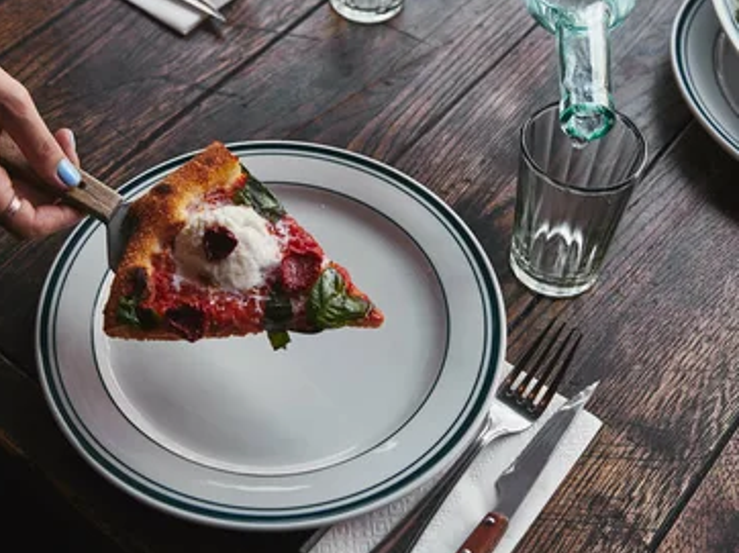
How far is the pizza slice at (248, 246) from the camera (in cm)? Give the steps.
Endpoints: (103, 316), (383, 316)
Real size ~ 23.5 cm
Size in the image = 383 - 103 = 280 px
Focal length ~ 1200 px
Depth = focal length * real size / size in the image = 1200 * 23.5 / 280 = 100.7 cm
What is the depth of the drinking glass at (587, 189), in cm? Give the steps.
Endpoints: (556, 103), (556, 298)
Real size ~ 17.9 cm
Size in the image = 298 - 103 = 195 px
Depth = focal length * real size / size in the image = 1200 * 17.9 / 195 = 110.2 cm
